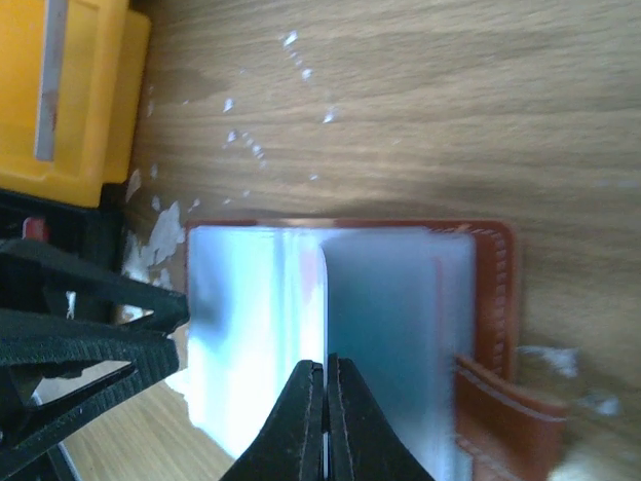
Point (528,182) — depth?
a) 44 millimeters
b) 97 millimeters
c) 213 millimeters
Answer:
b)
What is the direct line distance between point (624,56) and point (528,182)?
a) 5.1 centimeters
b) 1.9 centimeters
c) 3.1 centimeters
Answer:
c)
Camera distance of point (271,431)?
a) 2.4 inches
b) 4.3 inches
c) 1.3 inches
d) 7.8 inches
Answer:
a)
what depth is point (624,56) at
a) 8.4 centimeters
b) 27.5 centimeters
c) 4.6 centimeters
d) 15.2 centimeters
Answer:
a)
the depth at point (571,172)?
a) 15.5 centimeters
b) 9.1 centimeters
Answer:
b)
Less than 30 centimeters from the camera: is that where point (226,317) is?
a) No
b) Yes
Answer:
b)
